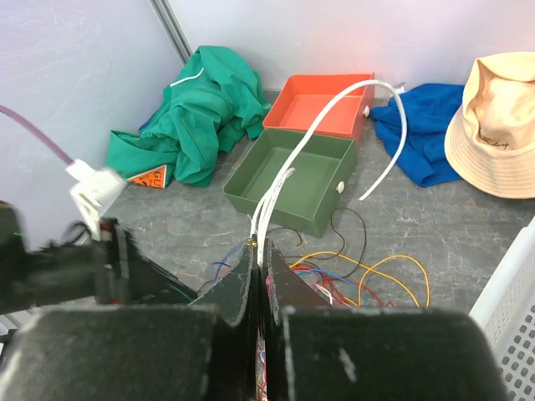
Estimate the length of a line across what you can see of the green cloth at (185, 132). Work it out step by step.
Real size ≈ 33.1 cm
Edge pixels: (146, 171), (251, 70)
Size in the image = √((251 − 146)² + (171 − 70)²) = 146 px
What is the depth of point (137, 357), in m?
0.03
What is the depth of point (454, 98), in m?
0.62
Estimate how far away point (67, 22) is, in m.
0.68
